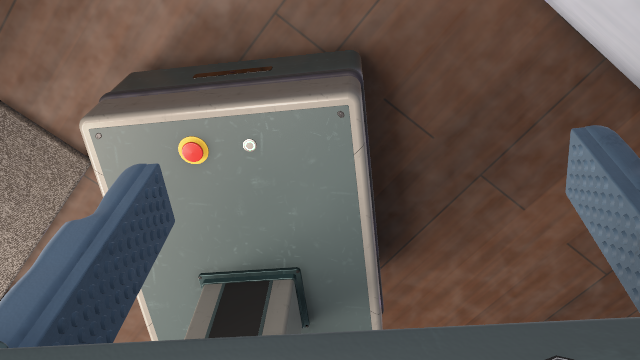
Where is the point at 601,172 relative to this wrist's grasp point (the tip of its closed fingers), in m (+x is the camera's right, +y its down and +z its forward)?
(0.053, -0.001, -0.030)

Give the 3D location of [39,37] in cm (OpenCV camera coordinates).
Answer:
(-53.2, -27.0, 111.2)

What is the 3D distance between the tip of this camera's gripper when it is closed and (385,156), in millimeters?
1034

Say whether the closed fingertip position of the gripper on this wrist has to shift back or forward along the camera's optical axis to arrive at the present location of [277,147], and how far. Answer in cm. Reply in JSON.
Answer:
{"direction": "forward", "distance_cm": 74.1}

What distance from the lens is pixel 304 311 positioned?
3.438 ft

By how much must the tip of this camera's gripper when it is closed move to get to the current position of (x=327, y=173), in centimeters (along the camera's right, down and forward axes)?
(0.1, -0.9, 75.7)

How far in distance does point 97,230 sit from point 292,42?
3.251 ft

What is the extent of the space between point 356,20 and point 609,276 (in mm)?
799

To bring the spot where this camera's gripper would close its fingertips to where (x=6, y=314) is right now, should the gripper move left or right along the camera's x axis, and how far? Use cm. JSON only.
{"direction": "left", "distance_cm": 7.0}

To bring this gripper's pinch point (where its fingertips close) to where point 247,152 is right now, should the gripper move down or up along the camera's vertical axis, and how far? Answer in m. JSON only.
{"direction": "up", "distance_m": 0.042}

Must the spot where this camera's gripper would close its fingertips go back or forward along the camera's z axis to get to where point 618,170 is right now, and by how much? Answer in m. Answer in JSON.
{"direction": "back", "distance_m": 0.033}

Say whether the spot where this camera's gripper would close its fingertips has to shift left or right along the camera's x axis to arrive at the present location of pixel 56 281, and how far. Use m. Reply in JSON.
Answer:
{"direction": "left", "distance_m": 0.064}

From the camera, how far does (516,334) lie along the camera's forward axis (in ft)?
0.239

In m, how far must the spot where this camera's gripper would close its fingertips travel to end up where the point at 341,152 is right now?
0.740

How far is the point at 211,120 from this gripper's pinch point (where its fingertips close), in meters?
0.753

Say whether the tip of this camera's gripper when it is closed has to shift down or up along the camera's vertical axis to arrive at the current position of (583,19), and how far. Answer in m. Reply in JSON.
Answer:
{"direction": "up", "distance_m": 0.182}

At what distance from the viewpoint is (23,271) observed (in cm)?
138.8

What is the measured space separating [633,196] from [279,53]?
1.018m

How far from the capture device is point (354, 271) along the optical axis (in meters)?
1.008

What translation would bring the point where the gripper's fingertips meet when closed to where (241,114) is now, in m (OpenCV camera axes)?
(-0.130, -0.098, 0.719)
